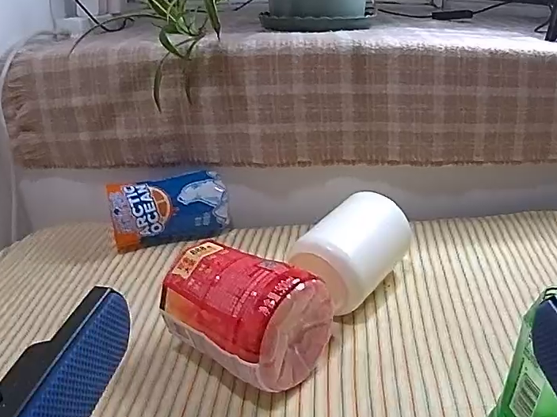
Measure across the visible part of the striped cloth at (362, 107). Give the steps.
Actual size ≈ 14.0 cm
Opposite edges: (362, 31), (363, 163)
Size in the image = √((363 - 362)² + (163 - 31)²) = 132 px
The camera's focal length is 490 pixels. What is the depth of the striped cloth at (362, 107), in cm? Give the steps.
Depth = focal length × actual size / size in the image = 490 × 14.0 / 132 = 52.0 cm
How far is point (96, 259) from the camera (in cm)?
44.0
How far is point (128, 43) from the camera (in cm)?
48.4
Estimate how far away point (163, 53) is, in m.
0.471
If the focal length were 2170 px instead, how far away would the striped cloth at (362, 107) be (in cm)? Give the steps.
Depth = focal length × actual size / size in the image = 2170 × 14.0 / 132 = 230.2 cm
